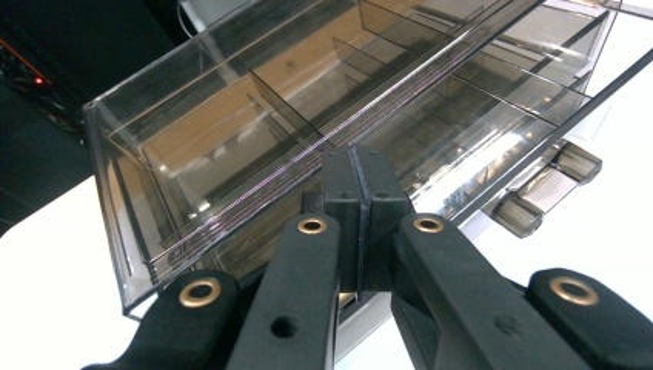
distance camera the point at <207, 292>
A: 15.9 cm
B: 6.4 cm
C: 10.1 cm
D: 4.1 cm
B: 6.4 cm
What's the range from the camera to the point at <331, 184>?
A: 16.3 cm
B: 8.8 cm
B: 8.8 cm
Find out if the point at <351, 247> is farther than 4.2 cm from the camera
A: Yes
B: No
A: Yes
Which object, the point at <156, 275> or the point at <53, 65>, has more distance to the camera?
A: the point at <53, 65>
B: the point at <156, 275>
A: the point at <53, 65>
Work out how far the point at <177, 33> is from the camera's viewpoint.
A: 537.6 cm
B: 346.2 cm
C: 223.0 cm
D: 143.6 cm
D: 143.6 cm
